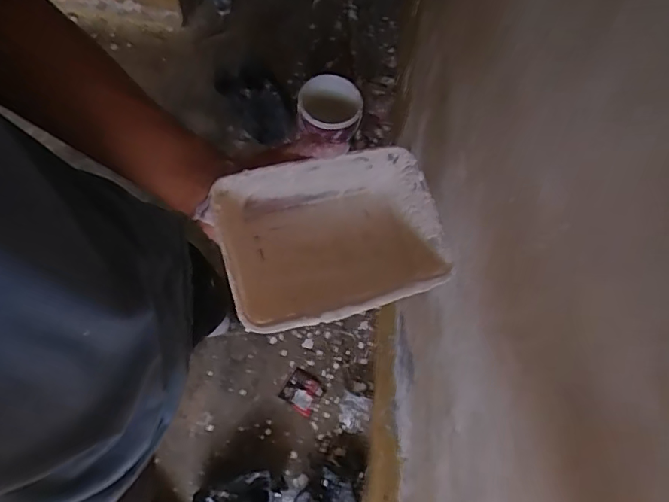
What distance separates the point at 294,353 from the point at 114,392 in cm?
89.7

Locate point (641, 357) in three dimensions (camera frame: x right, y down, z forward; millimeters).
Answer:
(201, 69, 324)

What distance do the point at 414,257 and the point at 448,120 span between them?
25.07 inches

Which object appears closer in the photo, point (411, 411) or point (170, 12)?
point (411, 411)

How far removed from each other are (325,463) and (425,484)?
0.47 metres

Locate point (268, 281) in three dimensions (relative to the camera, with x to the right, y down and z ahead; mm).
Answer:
(-55, 25, 400)

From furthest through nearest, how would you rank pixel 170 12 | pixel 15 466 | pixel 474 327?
pixel 170 12 → pixel 474 327 → pixel 15 466

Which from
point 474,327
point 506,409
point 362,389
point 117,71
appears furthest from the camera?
point 362,389

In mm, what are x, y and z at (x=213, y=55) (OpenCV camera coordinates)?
(-328, -530, 1297)

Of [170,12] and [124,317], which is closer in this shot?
[124,317]

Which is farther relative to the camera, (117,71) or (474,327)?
(474,327)

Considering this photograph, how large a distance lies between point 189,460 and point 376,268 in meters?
0.95

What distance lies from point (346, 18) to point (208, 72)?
0.58m

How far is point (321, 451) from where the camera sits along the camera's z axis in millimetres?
1172

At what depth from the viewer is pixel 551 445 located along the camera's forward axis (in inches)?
16.58

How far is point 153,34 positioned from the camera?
59.78 inches

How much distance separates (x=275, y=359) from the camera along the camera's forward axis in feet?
4.07

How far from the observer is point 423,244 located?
401mm

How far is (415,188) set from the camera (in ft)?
1.32

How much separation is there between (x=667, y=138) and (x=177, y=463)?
3.754 feet

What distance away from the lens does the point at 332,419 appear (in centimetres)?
119.5

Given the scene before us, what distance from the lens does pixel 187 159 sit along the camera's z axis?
15.09 inches

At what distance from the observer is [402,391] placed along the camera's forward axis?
0.92 metres
